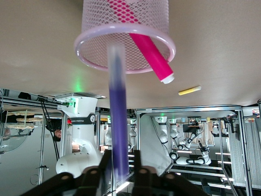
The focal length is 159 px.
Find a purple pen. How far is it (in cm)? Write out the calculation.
Position in the image: (118, 122)
Opposite edges: (115, 43), (120, 180)
Span in the image = sqrt((120 - 115)**2 + (180 - 43)**2) = 137 px
Physical span ~ 12.3 cm
Depth = focal length * physical span / span in the image = 159 * 12.3 / 137 = 14.3 cm
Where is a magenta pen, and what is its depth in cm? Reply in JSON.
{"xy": [148, 53], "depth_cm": 15.5}
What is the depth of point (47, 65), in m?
0.413
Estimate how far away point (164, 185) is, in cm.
10.5
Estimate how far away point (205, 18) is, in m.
0.235
